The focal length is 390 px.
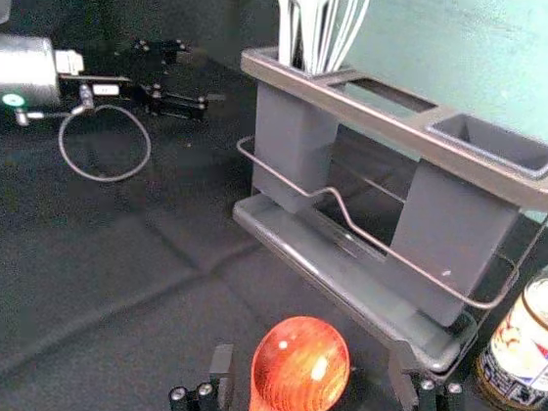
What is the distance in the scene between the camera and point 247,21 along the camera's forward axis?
34.06 inches

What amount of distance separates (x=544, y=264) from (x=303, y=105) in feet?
0.972

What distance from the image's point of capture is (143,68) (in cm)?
37.8

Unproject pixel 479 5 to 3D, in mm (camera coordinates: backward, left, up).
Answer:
(-658, -355, 347)

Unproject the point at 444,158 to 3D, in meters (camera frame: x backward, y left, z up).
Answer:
(-0.200, -0.090, 0.025)

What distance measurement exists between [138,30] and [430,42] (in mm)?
576

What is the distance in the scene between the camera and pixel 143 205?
1.300ft

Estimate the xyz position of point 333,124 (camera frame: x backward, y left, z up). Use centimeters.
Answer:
(-30.7, -4.7, 6.4)

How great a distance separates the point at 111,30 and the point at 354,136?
0.519 m

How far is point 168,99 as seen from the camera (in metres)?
0.370

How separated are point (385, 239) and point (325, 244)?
7.1 centimetres

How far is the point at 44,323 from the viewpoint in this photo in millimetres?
284

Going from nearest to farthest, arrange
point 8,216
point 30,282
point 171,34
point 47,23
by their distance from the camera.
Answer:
point 30,282 → point 8,216 → point 47,23 → point 171,34

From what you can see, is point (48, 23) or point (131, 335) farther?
point (48, 23)

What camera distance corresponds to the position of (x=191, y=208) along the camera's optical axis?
15.61 inches

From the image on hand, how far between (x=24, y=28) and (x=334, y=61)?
2.074ft

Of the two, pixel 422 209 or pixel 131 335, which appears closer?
pixel 422 209

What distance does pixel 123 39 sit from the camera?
0.771 meters

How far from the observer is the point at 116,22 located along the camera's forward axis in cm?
74.6

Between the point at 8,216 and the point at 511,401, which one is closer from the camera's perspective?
the point at 511,401

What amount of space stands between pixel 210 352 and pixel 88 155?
0.307m

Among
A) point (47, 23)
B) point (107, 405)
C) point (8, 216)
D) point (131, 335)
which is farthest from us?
point (47, 23)

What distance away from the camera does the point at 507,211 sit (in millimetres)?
194
